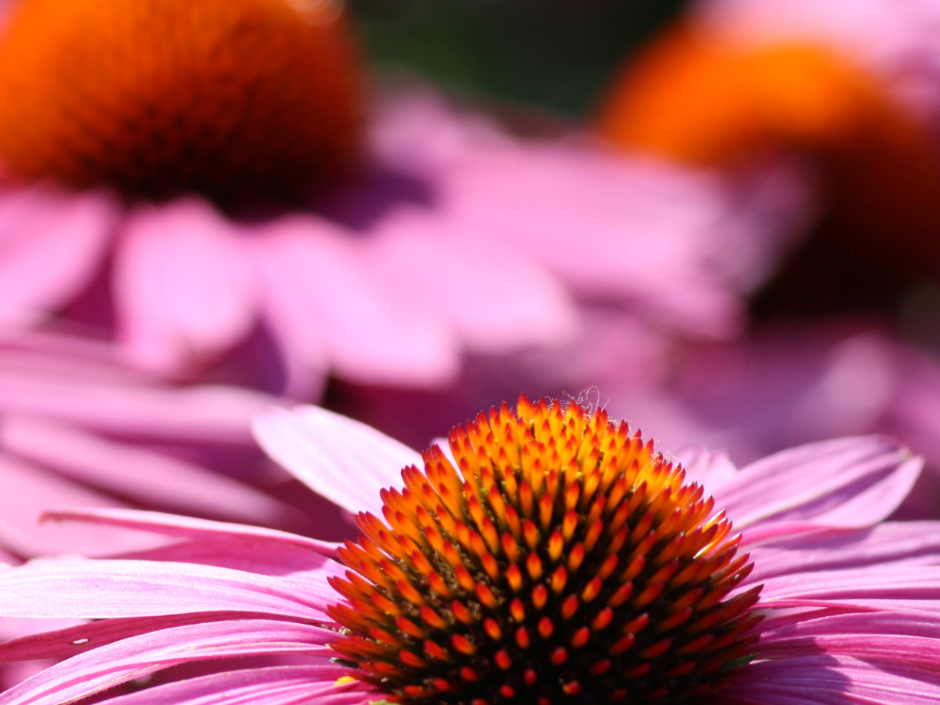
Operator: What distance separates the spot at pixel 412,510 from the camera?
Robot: 22.5 cm
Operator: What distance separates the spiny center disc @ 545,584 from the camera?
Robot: 21.7 cm
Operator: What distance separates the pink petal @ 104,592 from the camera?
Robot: 21.4 cm
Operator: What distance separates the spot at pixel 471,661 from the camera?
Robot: 21.5 cm
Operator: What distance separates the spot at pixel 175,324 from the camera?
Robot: 30.4 cm
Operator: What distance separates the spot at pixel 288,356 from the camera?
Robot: 30.8 cm
